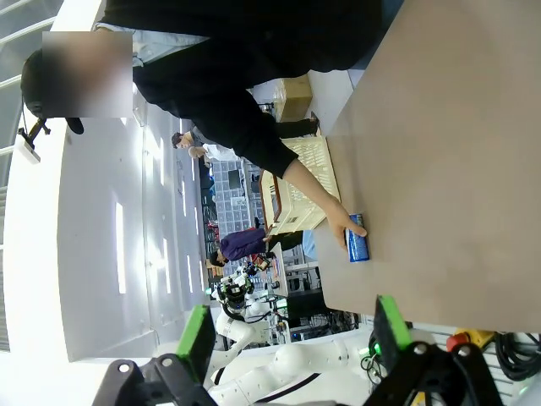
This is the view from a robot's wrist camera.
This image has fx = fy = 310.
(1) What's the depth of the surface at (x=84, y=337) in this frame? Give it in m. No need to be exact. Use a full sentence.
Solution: In this image, the depth of the surface at (x=84, y=337) is roughly 2.0 m.
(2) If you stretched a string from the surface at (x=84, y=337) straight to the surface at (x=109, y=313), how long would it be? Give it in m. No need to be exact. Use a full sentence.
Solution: distance from the surface at (x=84, y=337) to the surface at (x=109, y=313) is roughly 0.6 m
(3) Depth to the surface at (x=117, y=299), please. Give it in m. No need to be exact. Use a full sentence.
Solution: The estimated depth of the surface at (x=117, y=299) from the camera is 2.8 m.
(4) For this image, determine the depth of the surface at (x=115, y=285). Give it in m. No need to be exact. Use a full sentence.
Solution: From where the picture was taken, the surface at (x=115, y=285) is about 2.8 m away.
